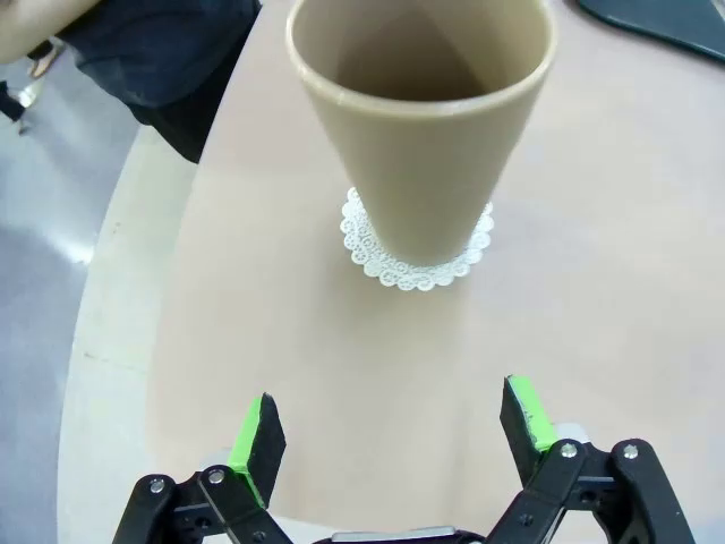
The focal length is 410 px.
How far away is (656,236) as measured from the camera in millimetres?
236

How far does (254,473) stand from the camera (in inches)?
3.95

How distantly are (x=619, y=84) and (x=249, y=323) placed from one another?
35.0 centimetres

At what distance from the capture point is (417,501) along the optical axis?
0.700 ft

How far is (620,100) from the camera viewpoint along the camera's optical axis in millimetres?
269

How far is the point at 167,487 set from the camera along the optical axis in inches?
3.28

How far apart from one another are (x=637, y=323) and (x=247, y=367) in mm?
254

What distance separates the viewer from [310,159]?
28.4cm

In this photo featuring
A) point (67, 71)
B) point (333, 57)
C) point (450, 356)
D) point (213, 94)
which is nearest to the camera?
point (333, 57)

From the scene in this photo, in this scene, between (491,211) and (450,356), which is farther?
(491,211)

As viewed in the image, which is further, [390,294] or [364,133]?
[390,294]

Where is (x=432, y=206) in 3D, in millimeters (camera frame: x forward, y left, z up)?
(156, -26, 27)

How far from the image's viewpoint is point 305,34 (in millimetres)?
121

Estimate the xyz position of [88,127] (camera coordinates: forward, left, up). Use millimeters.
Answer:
(1505, 1286, 686)

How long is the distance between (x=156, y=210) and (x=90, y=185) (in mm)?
442

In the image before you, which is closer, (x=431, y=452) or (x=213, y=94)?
(x=431, y=452)

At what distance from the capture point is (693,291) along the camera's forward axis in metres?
0.222

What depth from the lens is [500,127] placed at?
0.353 feet

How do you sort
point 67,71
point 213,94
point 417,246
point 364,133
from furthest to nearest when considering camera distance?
point 67,71, point 213,94, point 417,246, point 364,133

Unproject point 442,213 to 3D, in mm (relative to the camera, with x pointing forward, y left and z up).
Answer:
(165, -32, 25)

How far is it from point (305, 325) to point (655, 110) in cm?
33.0

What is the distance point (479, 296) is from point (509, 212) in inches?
2.38
